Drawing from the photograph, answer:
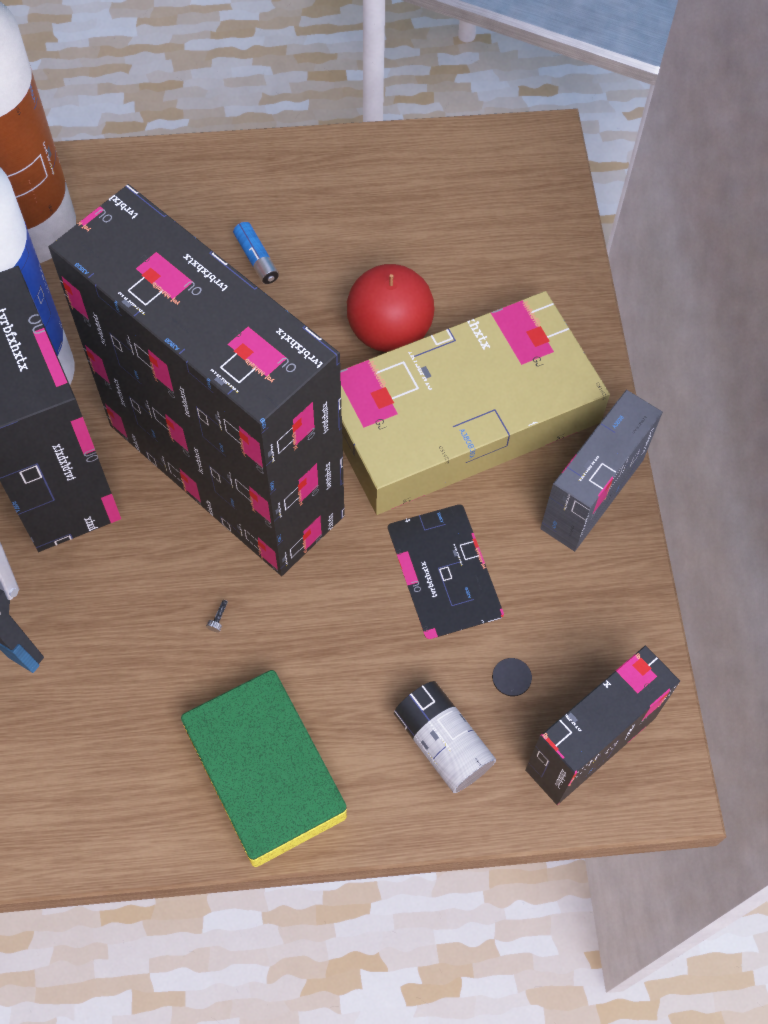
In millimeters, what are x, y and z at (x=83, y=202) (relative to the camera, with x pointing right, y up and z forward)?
(-227, 234, 1009)

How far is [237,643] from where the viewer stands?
2.816ft

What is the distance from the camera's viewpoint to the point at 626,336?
1213 millimetres

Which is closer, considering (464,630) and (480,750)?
(480,750)

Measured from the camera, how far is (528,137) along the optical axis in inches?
41.06

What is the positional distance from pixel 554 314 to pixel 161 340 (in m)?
0.32

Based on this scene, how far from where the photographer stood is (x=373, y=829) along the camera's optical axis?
80.8cm

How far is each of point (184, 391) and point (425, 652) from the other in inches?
9.31

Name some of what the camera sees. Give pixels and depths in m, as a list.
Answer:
- box (208, 376): 0.706 m
- bolt (215, 622): 0.854 m

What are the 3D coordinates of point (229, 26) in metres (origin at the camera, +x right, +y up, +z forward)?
(-0.255, 0.800, 2.203)

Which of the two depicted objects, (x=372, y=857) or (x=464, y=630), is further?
(x=464, y=630)

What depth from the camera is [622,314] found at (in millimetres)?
1222

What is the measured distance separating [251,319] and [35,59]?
1650mm

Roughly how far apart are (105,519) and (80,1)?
5.310 feet

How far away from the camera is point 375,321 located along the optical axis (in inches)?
35.90

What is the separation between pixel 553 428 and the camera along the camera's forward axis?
90.5 centimetres

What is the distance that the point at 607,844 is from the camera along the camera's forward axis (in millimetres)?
806

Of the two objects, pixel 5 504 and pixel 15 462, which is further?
pixel 5 504
